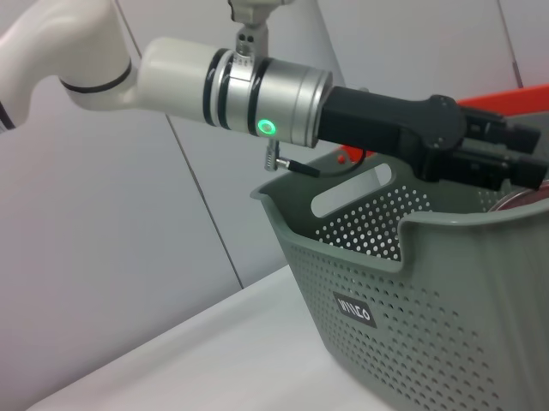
[request] which one closer to camera, the point at (247, 392) or the point at (434, 88)?
[reply] The point at (247, 392)
[request] which one closer to camera, the point at (424, 62) or the point at (208, 155)?
[reply] The point at (424, 62)
[request] which one closer to camera, the point at (292, 181) or the point at (132, 315)?
[reply] The point at (292, 181)
[request] depth from camera for the point at (14, 211)
Round it.
[reply] ~73cm
[request] From the point at (132, 315), how far is the point at (208, 155)? Round it.
[reply] ~27cm
